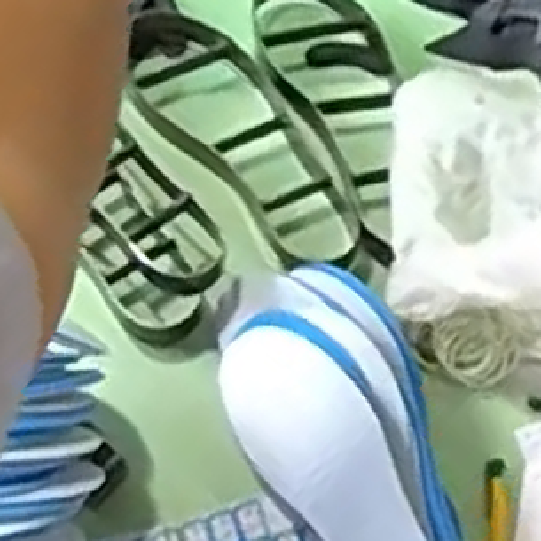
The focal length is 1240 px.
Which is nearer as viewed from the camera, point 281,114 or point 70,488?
point 70,488

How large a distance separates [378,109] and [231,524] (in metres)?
0.369

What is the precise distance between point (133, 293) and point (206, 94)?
0.669 feet

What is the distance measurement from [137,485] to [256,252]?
0.195 metres

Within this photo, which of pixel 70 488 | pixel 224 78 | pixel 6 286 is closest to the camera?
pixel 6 286

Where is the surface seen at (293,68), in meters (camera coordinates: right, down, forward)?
(0.020, -0.179, 1.090)

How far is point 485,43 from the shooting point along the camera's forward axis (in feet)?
3.644

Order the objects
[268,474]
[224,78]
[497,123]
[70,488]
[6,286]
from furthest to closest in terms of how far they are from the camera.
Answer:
[224,78]
[497,123]
[268,474]
[70,488]
[6,286]

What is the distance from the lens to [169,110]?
1052 mm

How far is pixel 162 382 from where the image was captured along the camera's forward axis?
3.003 feet

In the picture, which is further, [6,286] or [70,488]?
[70,488]

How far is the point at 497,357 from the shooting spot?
91.7 cm

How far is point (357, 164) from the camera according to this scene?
103.1 cm

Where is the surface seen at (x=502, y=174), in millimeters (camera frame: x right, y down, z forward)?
(175, -72, 927)

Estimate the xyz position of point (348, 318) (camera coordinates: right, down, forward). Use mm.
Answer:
(58, 35, 914)

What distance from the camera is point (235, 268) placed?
945mm

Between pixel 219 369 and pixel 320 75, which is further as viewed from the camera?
pixel 320 75

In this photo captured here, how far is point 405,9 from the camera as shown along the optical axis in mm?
1123

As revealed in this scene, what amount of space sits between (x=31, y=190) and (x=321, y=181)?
0.642m

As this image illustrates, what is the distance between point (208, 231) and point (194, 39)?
0.227 metres

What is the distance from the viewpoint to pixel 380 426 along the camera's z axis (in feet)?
2.823

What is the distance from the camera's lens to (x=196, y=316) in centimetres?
94.1

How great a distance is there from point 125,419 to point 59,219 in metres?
0.524
